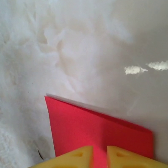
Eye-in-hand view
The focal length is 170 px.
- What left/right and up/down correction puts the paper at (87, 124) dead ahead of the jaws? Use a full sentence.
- The gripper is lined up with the paper at (87, 124) once it moves 0.3 inches to the left and 0.4 inches up.
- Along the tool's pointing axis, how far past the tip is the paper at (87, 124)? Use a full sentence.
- Along the tool axis, the paper at (87, 124) sits beyond the tool tip by 0.5 inches.
